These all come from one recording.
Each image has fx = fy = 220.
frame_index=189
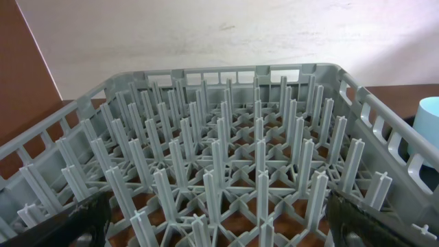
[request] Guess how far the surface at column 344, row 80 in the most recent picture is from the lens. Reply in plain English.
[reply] Approximately 40.1 centimetres.
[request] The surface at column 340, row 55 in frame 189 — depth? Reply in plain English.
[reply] Approximately 55.4 centimetres.
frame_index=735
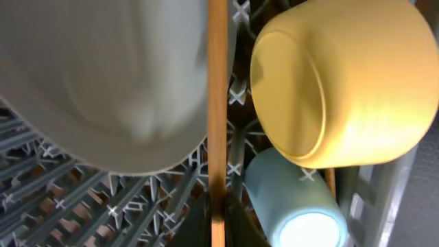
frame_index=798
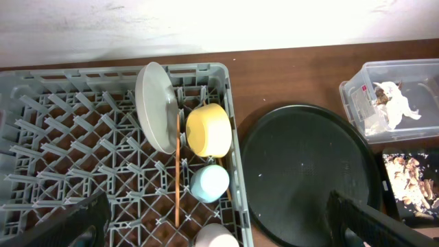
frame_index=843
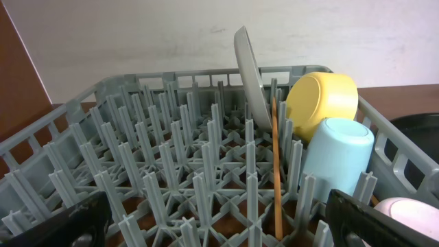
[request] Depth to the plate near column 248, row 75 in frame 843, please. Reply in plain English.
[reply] Its depth is about 29.8 centimetres.
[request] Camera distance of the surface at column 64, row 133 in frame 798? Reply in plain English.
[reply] Somewhere near 50.4 centimetres.
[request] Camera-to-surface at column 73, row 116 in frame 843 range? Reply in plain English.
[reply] Roughly 40.8 centimetres.
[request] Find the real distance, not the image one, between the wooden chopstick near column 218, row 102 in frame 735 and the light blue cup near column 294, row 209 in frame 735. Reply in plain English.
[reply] It's about 10.7 centimetres.
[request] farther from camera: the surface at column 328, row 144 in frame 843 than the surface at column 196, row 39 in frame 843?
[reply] No
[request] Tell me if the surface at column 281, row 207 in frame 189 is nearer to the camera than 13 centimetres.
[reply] No
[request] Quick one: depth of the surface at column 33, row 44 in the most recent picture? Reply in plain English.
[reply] The depth is 59.5 centimetres.
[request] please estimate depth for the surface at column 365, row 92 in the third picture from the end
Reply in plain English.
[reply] Approximately 9.5 centimetres.
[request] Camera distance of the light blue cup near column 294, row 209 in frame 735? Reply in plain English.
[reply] It's about 15.3 centimetres away.
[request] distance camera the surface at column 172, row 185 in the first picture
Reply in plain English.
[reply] 31.9 centimetres or so.
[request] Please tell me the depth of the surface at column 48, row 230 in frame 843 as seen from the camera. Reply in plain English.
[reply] About 6.4 centimetres from the camera.
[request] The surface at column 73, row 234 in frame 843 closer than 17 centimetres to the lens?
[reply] Yes
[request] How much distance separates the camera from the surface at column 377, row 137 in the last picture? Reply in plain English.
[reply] 27.6 centimetres.
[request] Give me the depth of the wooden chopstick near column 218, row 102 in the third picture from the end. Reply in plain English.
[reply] That's 8.8 centimetres.
